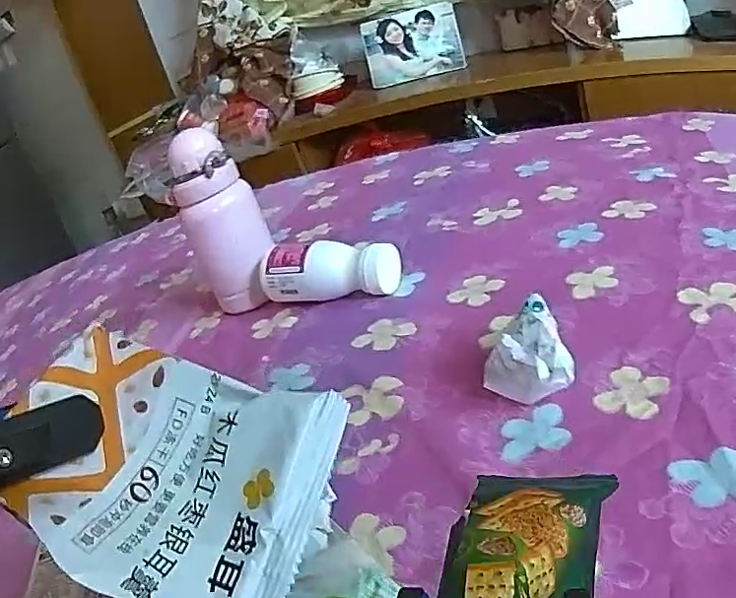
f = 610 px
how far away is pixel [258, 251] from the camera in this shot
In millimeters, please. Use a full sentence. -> The distance from the camera to pixel [258, 251] is 526 mm.
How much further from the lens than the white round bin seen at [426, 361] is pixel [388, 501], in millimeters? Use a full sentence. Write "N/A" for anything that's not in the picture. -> N/A
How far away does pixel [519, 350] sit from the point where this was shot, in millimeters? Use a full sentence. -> Pixel [519, 350] sits 313 mm from the camera.
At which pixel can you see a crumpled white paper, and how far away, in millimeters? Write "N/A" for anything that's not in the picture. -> [526, 358], 309 mm
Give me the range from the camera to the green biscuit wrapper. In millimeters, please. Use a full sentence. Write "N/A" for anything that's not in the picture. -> The green biscuit wrapper appears at a camera distance of 106 mm.
